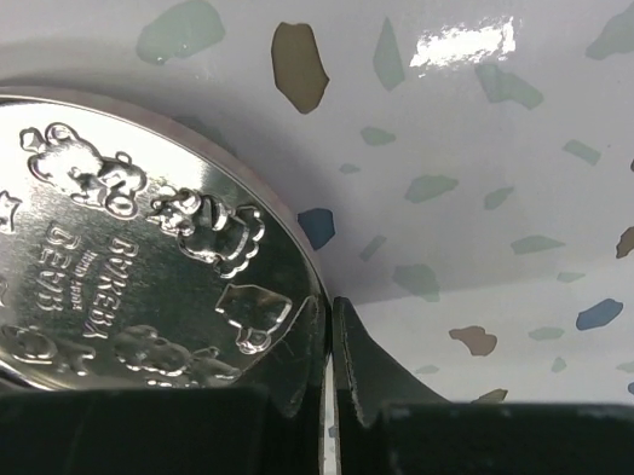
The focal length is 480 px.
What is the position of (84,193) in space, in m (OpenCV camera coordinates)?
(-0.061, -0.011, 0.128)

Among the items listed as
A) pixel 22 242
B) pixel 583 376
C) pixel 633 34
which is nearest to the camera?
pixel 633 34

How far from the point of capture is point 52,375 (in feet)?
0.55

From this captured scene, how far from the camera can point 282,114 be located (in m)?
0.12

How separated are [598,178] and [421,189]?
47mm

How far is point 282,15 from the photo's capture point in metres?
0.10

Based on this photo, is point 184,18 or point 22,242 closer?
point 184,18

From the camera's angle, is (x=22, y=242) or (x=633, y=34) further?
(x=22, y=242)

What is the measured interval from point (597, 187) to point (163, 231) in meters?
0.12

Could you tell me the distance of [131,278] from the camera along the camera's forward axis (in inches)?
5.62

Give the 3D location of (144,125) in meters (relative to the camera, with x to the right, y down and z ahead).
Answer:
(-0.041, -0.027, 0.115)

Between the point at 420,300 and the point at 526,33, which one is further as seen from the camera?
the point at 420,300

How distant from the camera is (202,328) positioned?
0.15 metres

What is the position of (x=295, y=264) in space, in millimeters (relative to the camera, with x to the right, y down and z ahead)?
(-6, 8, 136)

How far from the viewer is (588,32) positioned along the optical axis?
0.336 ft

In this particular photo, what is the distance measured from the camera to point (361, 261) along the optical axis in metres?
0.14

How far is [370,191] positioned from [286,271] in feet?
0.11

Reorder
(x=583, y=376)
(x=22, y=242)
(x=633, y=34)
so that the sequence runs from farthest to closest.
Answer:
(x=583, y=376) → (x=22, y=242) → (x=633, y=34)

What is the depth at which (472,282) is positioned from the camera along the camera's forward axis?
147 millimetres

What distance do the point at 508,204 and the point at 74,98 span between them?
113 millimetres

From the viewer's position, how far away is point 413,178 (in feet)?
0.41

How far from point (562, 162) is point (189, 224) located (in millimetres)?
100

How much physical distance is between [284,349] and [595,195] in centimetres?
9.4
